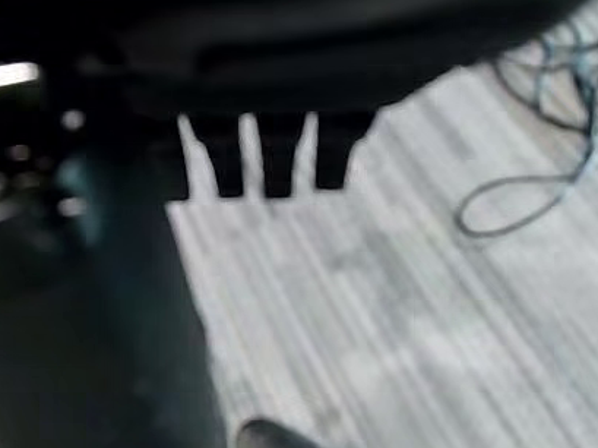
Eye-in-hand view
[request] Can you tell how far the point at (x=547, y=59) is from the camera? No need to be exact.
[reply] 66 cm.
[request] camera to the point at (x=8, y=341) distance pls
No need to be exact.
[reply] 6 cm.
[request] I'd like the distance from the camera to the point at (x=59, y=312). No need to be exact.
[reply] 6 cm.
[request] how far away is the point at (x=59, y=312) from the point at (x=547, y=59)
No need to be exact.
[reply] 76 cm.
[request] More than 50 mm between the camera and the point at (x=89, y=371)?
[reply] Yes.
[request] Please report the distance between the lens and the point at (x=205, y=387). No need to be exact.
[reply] 9 cm.
